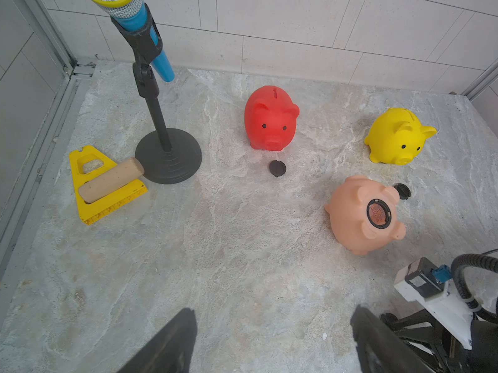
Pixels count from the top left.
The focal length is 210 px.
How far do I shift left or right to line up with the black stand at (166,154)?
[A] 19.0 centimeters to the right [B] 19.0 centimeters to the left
B
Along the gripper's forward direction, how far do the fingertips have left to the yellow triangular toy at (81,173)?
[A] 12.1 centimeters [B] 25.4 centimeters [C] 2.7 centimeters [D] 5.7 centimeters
B
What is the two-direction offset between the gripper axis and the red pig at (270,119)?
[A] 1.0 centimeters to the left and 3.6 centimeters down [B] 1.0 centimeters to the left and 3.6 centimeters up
B
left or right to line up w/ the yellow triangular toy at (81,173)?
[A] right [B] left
B
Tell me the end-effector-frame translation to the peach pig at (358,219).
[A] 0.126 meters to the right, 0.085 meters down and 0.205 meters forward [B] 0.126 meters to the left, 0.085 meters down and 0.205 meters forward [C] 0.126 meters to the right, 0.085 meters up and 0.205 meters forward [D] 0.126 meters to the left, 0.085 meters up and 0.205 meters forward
A
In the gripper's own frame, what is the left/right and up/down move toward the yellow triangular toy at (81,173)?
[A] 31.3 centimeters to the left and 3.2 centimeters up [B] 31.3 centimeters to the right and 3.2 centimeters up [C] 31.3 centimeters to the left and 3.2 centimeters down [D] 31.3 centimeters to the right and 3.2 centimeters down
C
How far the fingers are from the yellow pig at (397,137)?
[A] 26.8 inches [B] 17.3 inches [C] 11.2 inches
B
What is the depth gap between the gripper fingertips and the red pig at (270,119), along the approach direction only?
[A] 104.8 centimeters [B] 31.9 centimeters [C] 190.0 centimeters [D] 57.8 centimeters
B
